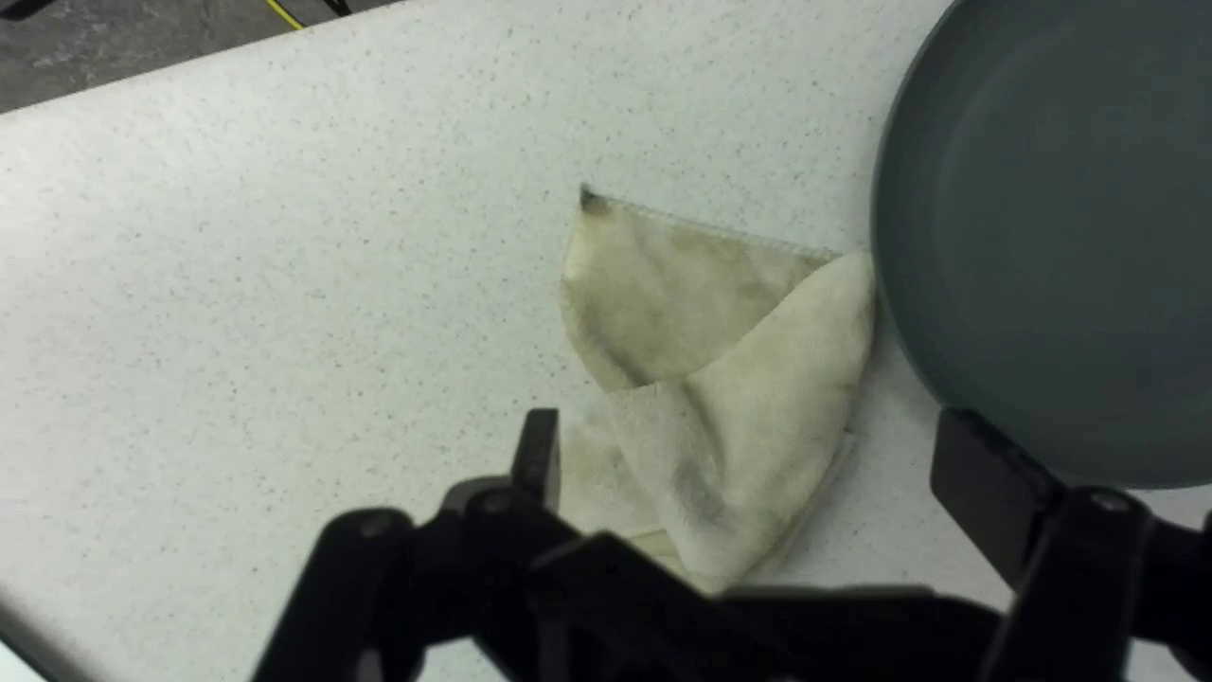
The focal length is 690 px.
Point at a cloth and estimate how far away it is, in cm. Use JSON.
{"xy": [728, 398], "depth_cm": 32.0}
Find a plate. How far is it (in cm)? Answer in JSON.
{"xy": [1069, 237], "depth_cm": 31.5}
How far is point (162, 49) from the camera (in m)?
1.08
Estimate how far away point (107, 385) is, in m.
0.35
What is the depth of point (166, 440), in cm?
35.4
